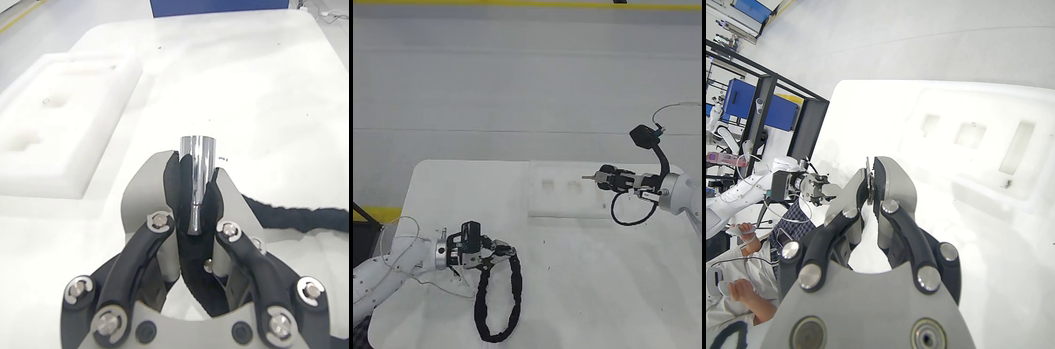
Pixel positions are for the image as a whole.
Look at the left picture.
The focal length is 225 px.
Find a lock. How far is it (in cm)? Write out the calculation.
Position in the image: (196, 162)
Edge pixels: (197, 135), (197, 232)
Size in pixels = 232 - 135 = 97 px
Actual size: about 5.1 cm
Depth = focal length * actual size / size in pixels = 225 * 5.1 / 97 = 11.8 cm
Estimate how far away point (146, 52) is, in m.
0.497
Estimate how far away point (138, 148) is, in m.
0.308
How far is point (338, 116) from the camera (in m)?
0.309
